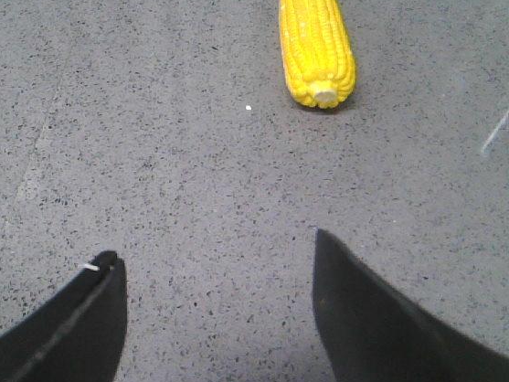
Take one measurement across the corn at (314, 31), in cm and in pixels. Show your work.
True size ≈ 5.1 cm
Edges: (280, 36), (346, 27)
Apparent size = √((346 − 280)² + (36 − 27)²) = 67 px
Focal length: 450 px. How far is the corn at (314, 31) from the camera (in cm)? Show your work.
Distance = focal length × true size ÷ apparent size = 450 × 5.1 ÷ 67 = 34.3 cm
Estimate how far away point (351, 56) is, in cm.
33.4
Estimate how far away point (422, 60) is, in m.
0.387
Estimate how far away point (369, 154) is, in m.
0.328
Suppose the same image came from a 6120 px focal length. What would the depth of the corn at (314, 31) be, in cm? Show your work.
Distance = focal length × true size ÷ apparent size = 6120 × 5.1 ÷ 67 = 465.9 cm
